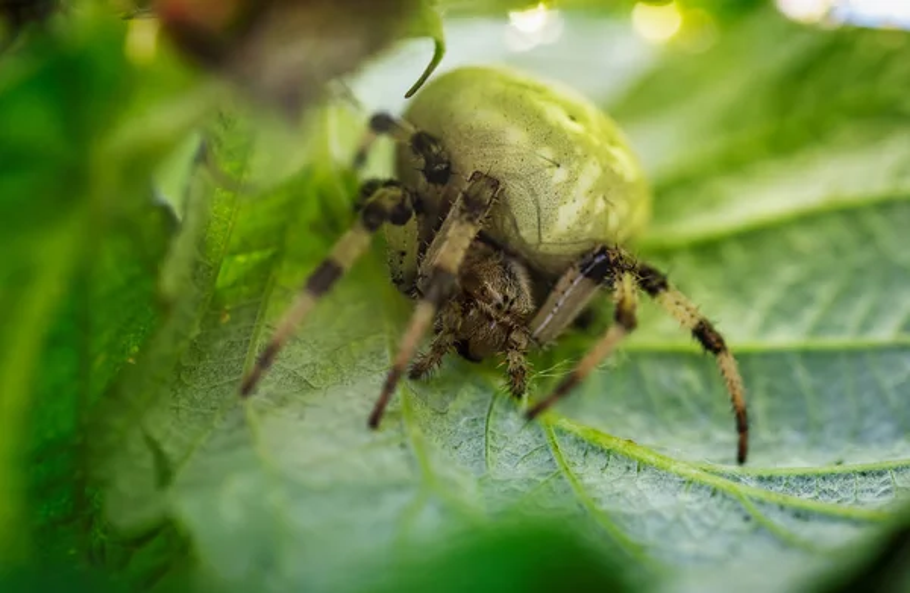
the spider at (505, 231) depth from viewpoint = 7.7 centimeters
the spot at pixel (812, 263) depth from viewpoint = 8.7 centimeters
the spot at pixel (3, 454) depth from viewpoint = 5.9 centimeters
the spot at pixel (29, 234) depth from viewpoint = 5.8 centimeters
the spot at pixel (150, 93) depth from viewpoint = 6.1 centimeters
